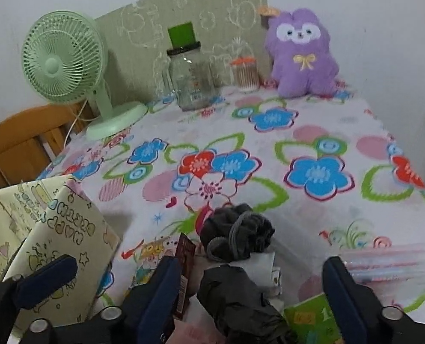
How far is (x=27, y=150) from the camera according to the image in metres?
0.860

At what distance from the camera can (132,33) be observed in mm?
607

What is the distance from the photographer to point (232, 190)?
0.305m

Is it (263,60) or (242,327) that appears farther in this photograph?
(263,60)

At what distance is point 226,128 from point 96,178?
0.240 m

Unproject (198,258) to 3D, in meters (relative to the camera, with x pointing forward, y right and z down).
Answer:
(0.222, -0.013, 0.075)

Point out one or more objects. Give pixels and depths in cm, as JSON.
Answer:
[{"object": "table", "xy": [338, 132], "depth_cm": 35.4}, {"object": "fluffy purple bunny", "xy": [302, 53], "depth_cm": 45.7}, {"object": "yellow box", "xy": [56, 238], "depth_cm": 19.3}]

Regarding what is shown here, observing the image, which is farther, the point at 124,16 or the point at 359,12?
the point at 124,16

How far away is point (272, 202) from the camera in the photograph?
0.271m

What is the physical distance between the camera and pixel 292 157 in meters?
0.328

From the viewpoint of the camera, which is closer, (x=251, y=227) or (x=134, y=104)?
(x=251, y=227)

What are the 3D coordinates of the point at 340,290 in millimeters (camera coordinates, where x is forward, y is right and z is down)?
(82, 46, 44)

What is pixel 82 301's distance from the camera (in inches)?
8.08

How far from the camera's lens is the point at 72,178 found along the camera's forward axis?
226 millimetres

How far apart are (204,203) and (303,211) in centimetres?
11.2

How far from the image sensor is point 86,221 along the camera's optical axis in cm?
23.3

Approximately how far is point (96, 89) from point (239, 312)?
0.609m

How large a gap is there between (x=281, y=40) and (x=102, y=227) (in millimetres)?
466
